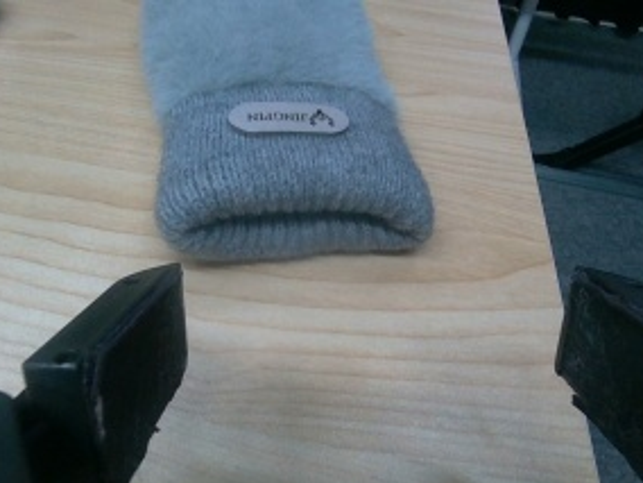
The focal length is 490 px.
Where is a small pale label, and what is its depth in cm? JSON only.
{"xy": [288, 116], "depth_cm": 15.6}
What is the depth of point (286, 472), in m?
0.12
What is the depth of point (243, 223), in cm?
14.5
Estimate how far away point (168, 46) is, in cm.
19.2
